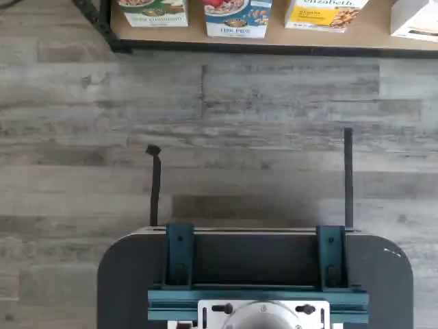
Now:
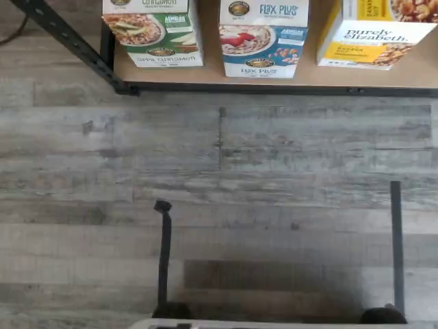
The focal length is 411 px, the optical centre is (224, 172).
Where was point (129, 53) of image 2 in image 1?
[125, 13]
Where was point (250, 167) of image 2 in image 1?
[228, 116]
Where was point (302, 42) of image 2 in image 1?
[269, 4]
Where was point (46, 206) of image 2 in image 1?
[51, 150]
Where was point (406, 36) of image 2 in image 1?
[352, 2]
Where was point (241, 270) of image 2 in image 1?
[220, 203]
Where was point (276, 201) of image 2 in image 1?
[250, 145]
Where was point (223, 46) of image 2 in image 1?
[205, 6]
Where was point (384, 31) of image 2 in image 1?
out of view
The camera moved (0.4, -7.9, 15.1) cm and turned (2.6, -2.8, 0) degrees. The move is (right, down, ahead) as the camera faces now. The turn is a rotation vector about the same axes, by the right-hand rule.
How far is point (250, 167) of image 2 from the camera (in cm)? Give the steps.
Same point in image 1: (228, 116)
Lens distortion: small
With the camera's turn undone = (228, 116) rotated by (-2.6, 2.8, 0) degrees = (248, 135)
Shift in y = 135 - 167 = -32 px
Pixels from centre = 135 - 172 = -37 px
Depth = (focal length * move down - pixels from centre * move ahead) / shift = (411 * (-7.9) - (-37) * 15.1) / (-32) = (-3246.9 - (-558.7)) / (-32) = -2688.2 / (-32) = 84.0 cm
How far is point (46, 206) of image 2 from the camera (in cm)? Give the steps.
Same point in image 1: (51, 150)
Lens distortion: small
With the camera's turn undone = (51, 150) rotated by (-2.6, 2.8, 0) degrees = (74, 169)
Shift in y = 169 - 206 = -37 px
Pixels from centre = 169 - 172 = -3 px
Depth = (focal length * move down - pixels from centre * move ahead) / shift = (411 * (-7.9) - (-3) * 15.1) / (-37) = (-3246.9 - (-45.3)) / (-37) = -3201.6 / (-37) = 86.5 cm
